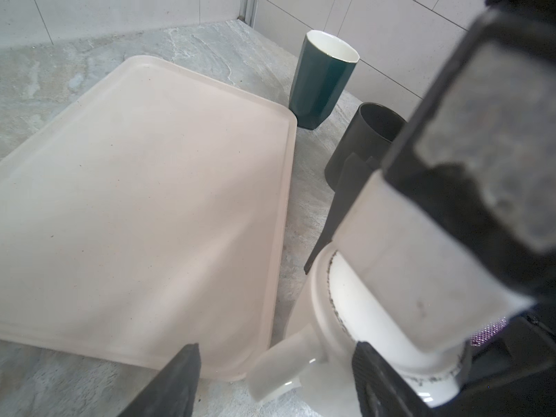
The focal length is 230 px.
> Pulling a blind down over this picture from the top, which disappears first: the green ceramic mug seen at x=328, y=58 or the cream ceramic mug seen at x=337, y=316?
The green ceramic mug
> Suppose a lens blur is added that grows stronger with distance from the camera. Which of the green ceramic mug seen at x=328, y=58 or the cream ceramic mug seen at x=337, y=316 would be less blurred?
The cream ceramic mug
